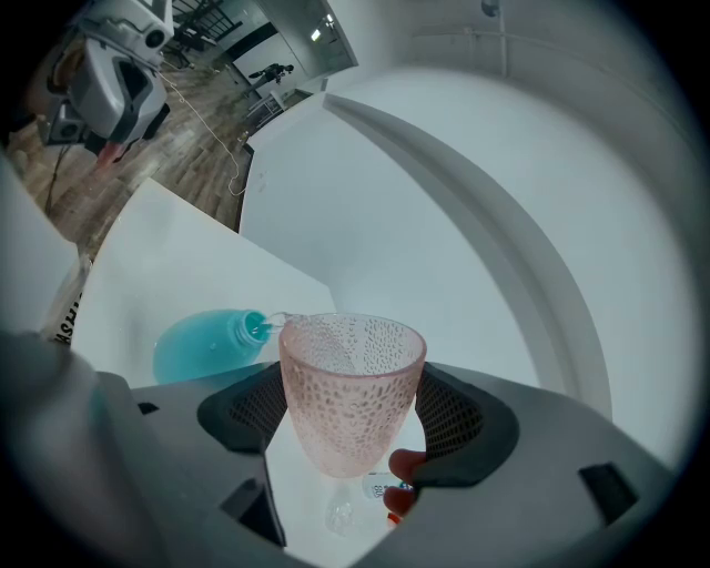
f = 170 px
Along the viewing direction, how far away is the point at (439, 138)?
A) 58.2 cm
B) 117.7 cm
C) 238.2 cm
D) 28.8 cm
A) 58.2 cm
The point at (454, 222) and the point at (217, 237): which is further from the camera?
A) the point at (217, 237)
B) the point at (454, 222)
B) the point at (454, 222)
What distance separates the point at (217, 237) from the point at (454, 222)?
A) 77.1 cm
B) 119.4 cm
A) 77.1 cm
what is distance of the point at (394, 153) to the camera
A) 31.3 cm
B) 52.5 cm
C) 18.7 cm
D) 87.8 cm
D) 87.8 cm
